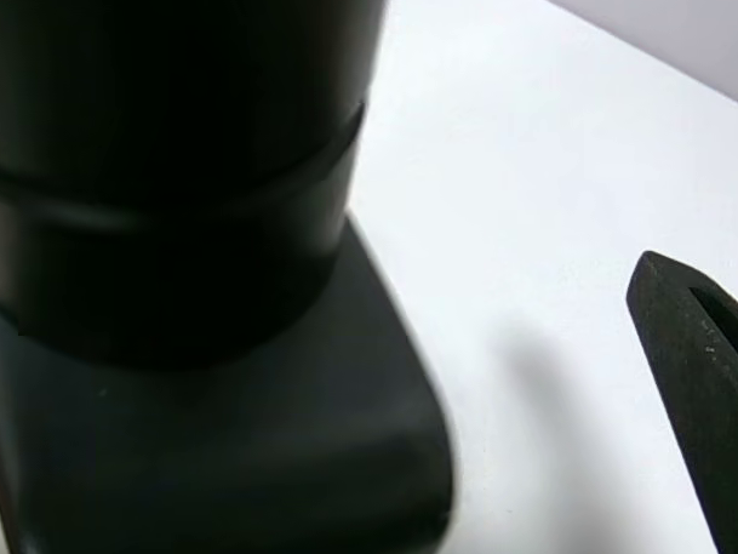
Operator: depth from camera for the bottle at x=177, y=272
Measure in m. Roughly is fine. Return JSON.
Robot: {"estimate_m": 0.05}
Operator: If you measured straight from the bottle at x=177, y=272 to the surface at x=415, y=107 with a ruler, what would you get in m? Roughly is fine. Return JSON.
Robot: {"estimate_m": 0.22}
Operator: depth of the surface at x=621, y=291
Measure in m. Roughly is fine. Return JSON.
Robot: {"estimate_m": 0.23}
Operator: How far do you reckon the surface at x=606, y=548 is from the surface at x=722, y=262 in m? Roughly is fine. Return JSON.
Robot: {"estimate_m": 0.10}
Operator: Distance from the surface at x=621, y=291 to the surface at x=310, y=367 in m? Roughly is fine. Return JSON.
Robot: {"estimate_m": 0.18}
Operator: Where along the depth axis is the surface at x=498, y=486, counting from the camera in m? Roughly is fine. Return JSON.
Robot: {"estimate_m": 0.18}
Operator: Estimate the camera's range to the surface at x=310, y=367. Measure in m. Roughly is fine. Return JSON.
Robot: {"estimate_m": 0.06}
Operator: What's the z-distance of the surface at x=606, y=548 from the camera in m? Roughly is fine. Return JSON.
Robot: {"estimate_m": 0.17}
